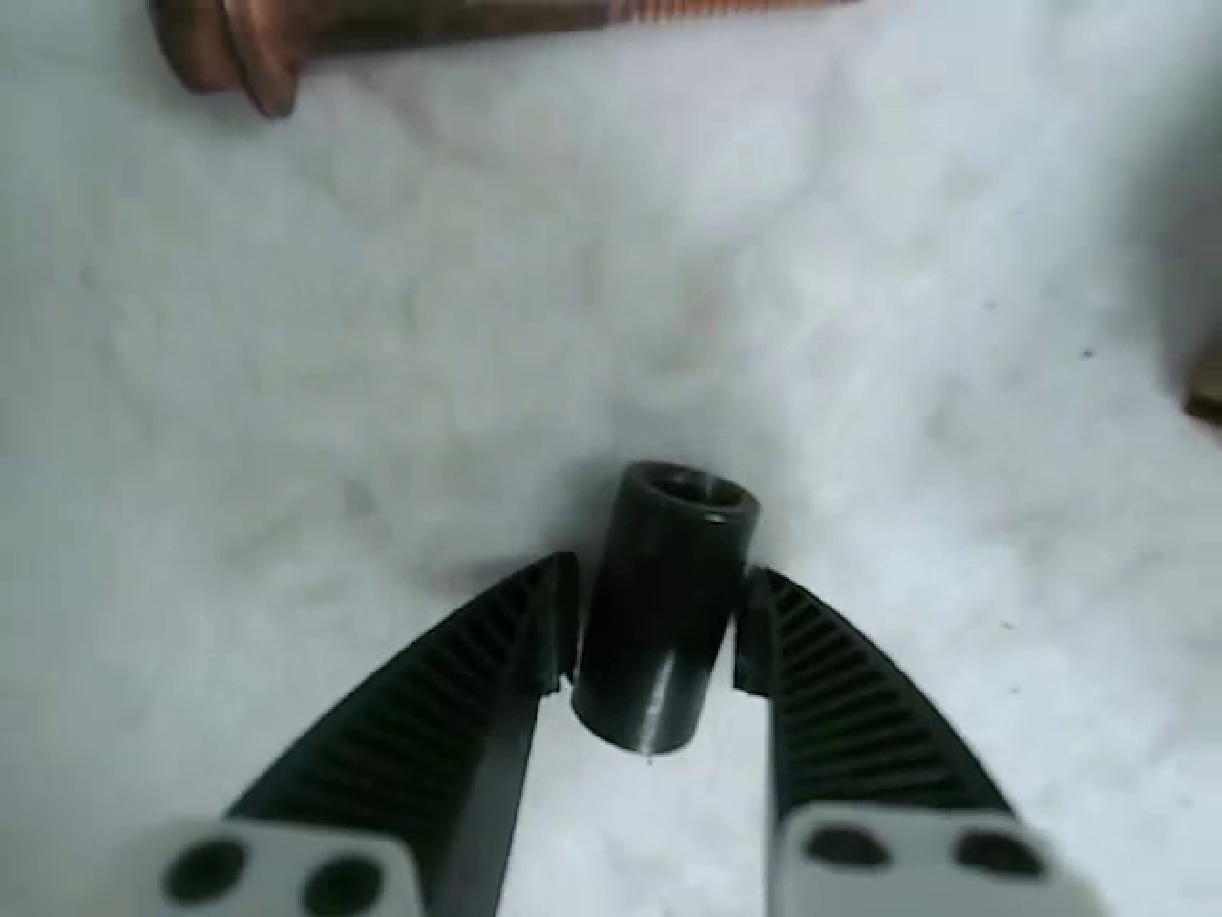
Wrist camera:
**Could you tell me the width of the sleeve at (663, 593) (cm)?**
That'd be about 2.0 centimeters.

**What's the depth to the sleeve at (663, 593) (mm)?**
Close to 119 millimeters.

